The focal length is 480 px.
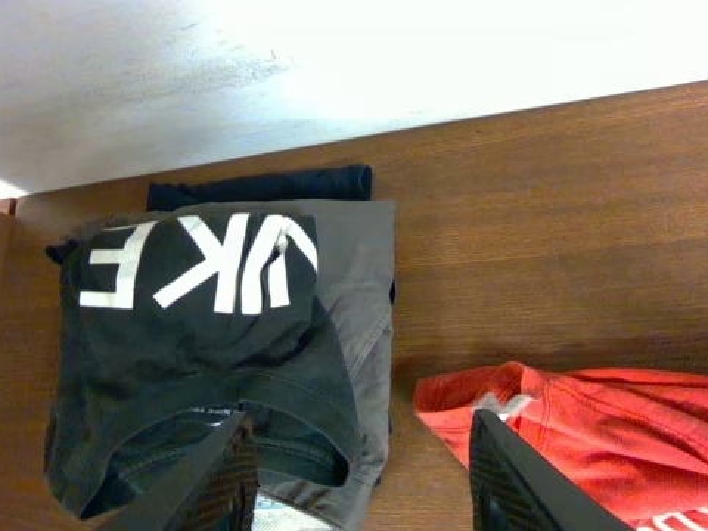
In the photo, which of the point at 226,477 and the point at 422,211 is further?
the point at 422,211

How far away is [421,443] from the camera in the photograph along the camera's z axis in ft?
1.33

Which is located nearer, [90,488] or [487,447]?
[487,447]

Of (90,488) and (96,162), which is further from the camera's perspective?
(96,162)

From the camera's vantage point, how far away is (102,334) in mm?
362

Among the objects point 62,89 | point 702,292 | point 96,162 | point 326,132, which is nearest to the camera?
point 702,292

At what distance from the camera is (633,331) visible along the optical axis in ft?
1.27

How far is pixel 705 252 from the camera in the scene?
387mm

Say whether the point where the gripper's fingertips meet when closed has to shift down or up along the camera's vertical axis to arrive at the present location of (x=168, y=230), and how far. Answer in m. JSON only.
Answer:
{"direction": "up", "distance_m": 0.061}

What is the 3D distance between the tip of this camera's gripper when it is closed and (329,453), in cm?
25.6

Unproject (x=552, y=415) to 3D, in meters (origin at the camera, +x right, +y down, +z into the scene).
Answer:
(0.145, 0.110, 0.345)

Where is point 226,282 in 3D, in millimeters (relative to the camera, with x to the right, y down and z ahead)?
(-96, 13, 366)

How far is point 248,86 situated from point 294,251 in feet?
0.54

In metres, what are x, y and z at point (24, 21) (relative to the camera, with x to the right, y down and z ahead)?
(-0.235, -0.174, 0.344)

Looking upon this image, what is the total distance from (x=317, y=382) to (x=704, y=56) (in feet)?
1.38

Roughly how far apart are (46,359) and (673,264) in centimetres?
62.6

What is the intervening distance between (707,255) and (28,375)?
0.68 metres

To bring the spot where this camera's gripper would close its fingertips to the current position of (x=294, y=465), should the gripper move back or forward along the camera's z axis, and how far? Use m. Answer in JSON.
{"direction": "forward", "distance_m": 0.238}

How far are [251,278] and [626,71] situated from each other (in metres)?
0.37

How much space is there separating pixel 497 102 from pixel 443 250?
15.1cm

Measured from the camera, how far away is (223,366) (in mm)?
366

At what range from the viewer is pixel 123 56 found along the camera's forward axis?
0.38 m

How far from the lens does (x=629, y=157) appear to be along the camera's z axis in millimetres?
425

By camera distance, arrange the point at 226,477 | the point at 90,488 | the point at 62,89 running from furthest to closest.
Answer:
1. the point at 62,89
2. the point at 90,488
3. the point at 226,477

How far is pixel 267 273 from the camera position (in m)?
0.36

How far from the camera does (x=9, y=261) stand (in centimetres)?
57.8

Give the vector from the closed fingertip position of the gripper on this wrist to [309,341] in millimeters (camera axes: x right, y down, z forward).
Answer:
(-35, 22, 261)
